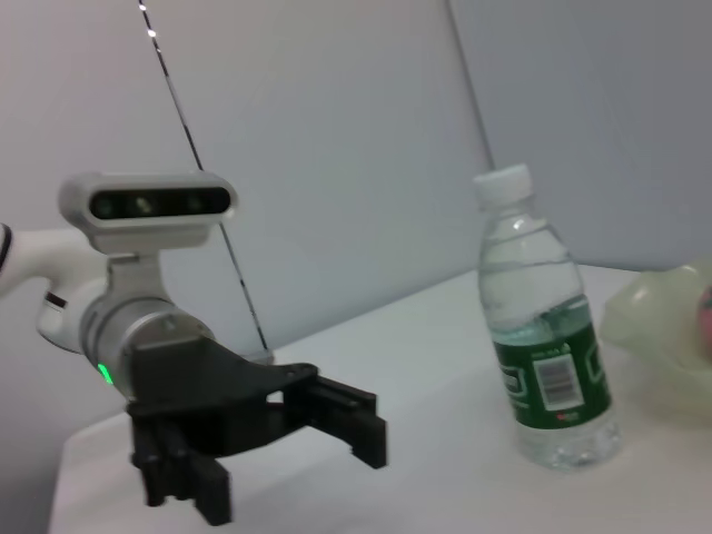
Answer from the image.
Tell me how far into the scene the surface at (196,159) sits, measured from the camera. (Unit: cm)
80.0 centimetres
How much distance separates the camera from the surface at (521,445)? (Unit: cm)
44.3 centimetres
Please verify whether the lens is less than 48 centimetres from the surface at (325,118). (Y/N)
N
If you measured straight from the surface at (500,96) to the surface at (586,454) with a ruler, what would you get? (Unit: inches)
21.1 inches
